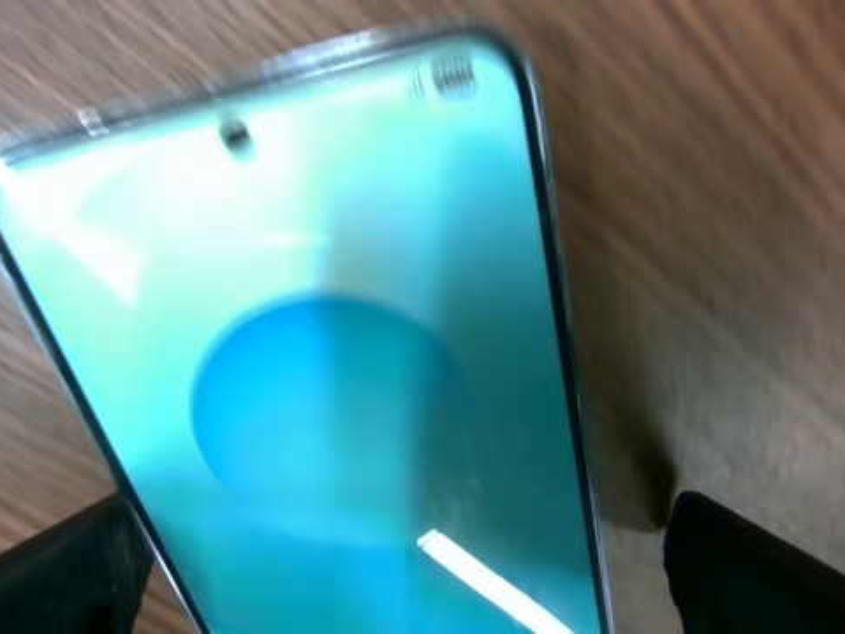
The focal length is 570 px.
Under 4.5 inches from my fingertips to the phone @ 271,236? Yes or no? yes
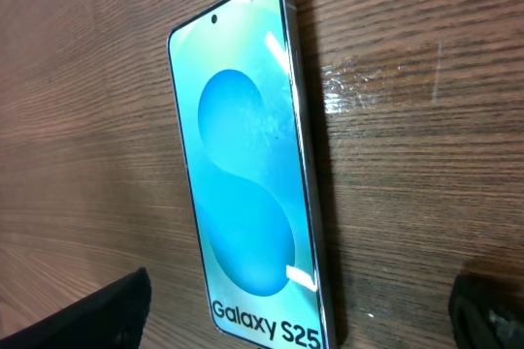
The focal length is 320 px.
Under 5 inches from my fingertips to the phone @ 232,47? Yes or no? yes
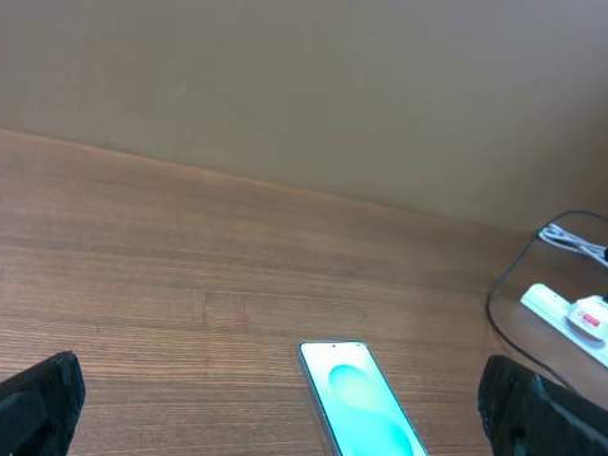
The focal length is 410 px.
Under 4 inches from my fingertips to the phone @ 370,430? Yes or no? no
